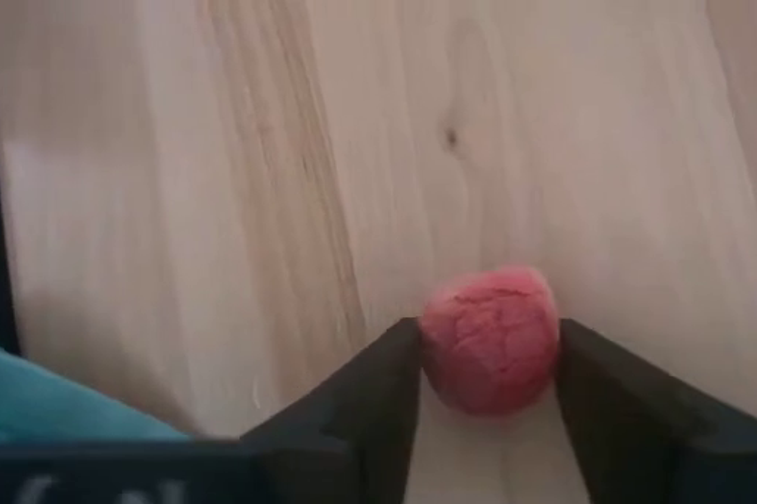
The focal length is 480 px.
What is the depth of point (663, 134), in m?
0.10
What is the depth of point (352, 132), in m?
0.11
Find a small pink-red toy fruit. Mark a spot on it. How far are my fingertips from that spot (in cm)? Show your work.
Where the fingertips would meet: pixel (495, 340), depth ≈ 10.9 cm
Small pink-red toy fruit: pixel (490, 341), depth ≈ 9.0 cm
Ahead = object depth - fingertip depth = 9.0 - 10.9 = -1.9 cm
Right of the fingertips ≈ -0.3 cm
Down from the fingertips ≈ -0.3 cm
Distance = sqrt(ahead^2 + right^2 + down^2) = sqrt((-1.9)^2 + (-0.3)^2 + (-0.3)^2) = 1.9 cm
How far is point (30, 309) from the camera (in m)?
0.12
